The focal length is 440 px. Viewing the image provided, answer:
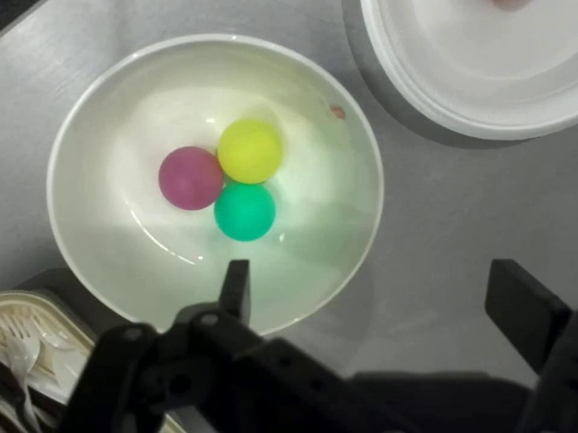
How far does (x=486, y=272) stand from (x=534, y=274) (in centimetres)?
4.5

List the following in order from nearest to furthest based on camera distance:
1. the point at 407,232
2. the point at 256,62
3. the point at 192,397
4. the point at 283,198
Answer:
the point at 192,397, the point at 256,62, the point at 283,198, the point at 407,232

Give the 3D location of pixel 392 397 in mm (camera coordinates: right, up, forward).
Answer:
(21, -36, 88)

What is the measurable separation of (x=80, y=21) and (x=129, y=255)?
0.475 ft

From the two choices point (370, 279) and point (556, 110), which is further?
point (370, 279)

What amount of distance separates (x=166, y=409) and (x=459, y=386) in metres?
0.073

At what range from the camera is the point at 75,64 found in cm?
26.7

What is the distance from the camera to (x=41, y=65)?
0.264 m

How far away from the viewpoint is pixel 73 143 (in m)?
0.229

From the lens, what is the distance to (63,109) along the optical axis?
27.7 centimetres

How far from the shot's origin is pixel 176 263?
0.312 meters

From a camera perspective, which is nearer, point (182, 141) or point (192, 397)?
point (192, 397)

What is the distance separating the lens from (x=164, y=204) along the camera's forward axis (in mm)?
301

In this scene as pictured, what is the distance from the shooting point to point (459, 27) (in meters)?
0.288

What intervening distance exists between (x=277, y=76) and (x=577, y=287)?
1.120 feet

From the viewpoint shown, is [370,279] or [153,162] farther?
[370,279]

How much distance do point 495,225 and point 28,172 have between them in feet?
1.150

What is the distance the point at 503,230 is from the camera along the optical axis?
0.364 metres

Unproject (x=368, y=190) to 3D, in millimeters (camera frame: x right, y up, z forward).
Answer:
(46, 15, 258)

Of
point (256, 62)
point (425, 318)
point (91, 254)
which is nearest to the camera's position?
point (256, 62)

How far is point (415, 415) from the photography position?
85 millimetres

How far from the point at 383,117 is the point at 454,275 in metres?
0.157

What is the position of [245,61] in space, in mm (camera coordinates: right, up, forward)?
(-22, 81, 229)
